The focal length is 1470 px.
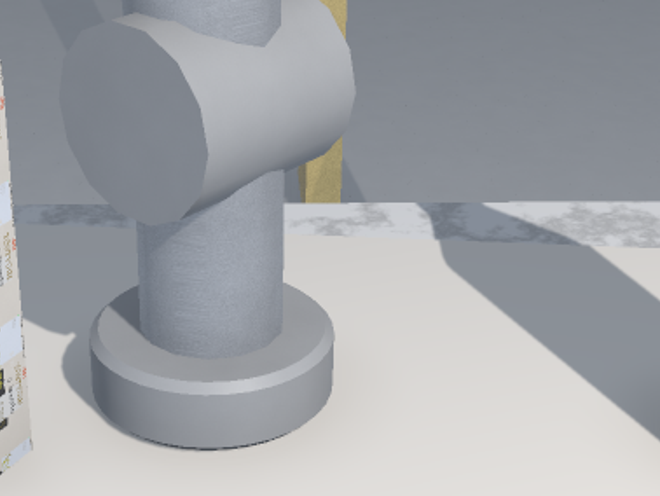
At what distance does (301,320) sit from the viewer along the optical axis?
67.7 cm

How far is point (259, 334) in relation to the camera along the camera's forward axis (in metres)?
0.650

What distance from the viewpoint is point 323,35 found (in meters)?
0.620

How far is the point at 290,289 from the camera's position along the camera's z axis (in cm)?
70.5

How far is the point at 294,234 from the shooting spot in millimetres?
838

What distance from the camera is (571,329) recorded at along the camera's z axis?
0.748m

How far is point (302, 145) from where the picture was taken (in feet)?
2.039
